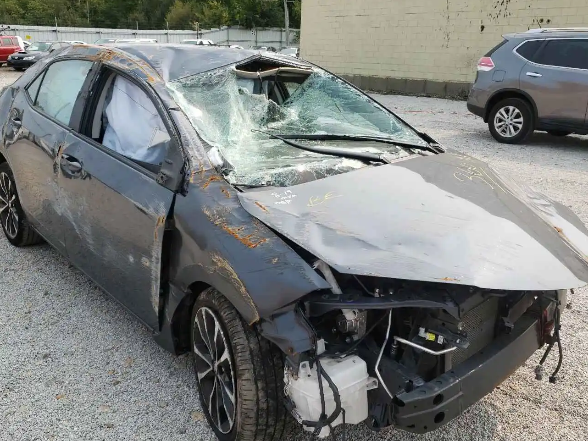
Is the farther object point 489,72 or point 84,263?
point 489,72

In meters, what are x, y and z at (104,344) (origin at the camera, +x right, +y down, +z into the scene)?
(-1.16, 0.76, 3.35)

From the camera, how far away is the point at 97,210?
3.09 meters

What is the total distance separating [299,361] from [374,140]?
5.51 feet

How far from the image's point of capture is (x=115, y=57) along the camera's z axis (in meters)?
3.32

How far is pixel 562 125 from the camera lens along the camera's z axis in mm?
8826

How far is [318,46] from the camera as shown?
63.8 feet

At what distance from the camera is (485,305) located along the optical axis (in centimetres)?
239

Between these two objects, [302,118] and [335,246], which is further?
[302,118]

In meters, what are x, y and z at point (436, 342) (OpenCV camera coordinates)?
(0.56, 0.47, 2.18)

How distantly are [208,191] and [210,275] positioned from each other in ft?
1.33

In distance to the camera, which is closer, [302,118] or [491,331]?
[491,331]

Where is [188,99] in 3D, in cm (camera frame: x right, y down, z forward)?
(-58, -66, 302)

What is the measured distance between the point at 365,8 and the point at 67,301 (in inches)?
638

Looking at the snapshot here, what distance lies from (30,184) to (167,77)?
156 cm

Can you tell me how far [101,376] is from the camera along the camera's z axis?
305 centimetres

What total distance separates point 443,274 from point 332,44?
18.0m

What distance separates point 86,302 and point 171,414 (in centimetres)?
142

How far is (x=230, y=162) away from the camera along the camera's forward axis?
9.22 feet

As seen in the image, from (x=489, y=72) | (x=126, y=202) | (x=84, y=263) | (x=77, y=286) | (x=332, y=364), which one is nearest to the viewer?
(x=332, y=364)

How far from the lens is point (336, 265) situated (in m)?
2.12

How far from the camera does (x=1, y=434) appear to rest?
2.56 metres

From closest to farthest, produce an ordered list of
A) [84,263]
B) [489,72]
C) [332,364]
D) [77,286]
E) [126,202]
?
[332,364] < [126,202] < [84,263] < [77,286] < [489,72]
